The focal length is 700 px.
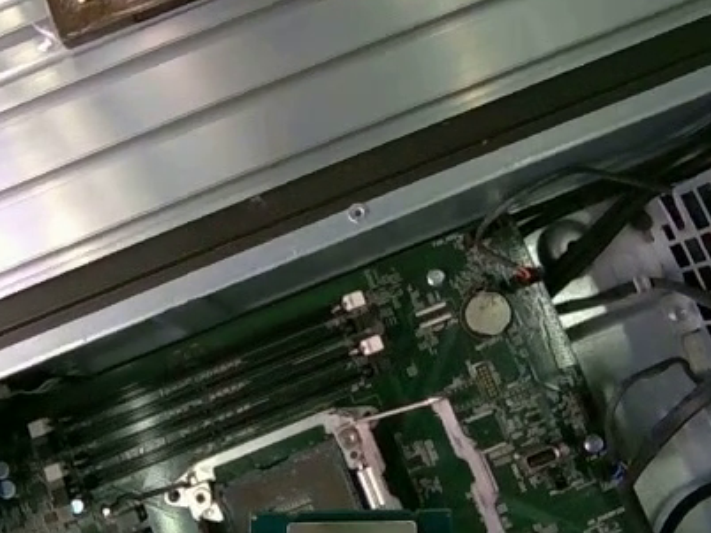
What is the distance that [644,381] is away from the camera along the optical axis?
336 mm

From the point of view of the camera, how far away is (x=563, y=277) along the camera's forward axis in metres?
0.338

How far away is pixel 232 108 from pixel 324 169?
0.651ft

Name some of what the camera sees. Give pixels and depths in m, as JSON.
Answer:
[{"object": "cpu cover", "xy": [446, 459], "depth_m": 0.312}]

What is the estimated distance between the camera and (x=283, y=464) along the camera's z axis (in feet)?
1.003

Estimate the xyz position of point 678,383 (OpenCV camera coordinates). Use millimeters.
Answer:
(150, 55, 336)

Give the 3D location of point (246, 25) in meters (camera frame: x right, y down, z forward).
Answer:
(-0.057, -0.126, 0.365)

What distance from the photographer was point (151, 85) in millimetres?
359

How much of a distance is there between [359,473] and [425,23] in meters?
0.227

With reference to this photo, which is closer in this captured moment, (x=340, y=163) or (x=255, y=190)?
(x=340, y=163)

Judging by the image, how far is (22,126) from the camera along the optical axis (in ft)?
1.162

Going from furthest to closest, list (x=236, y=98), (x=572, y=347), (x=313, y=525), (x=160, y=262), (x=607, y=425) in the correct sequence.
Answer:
(x=236, y=98) → (x=572, y=347) → (x=607, y=425) → (x=160, y=262) → (x=313, y=525)

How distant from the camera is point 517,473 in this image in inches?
12.32

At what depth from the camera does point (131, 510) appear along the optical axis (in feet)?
0.975

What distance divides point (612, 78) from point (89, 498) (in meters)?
0.266

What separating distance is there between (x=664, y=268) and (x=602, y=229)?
0.037 meters

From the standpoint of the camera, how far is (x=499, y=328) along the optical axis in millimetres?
316

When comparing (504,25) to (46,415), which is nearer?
(46,415)
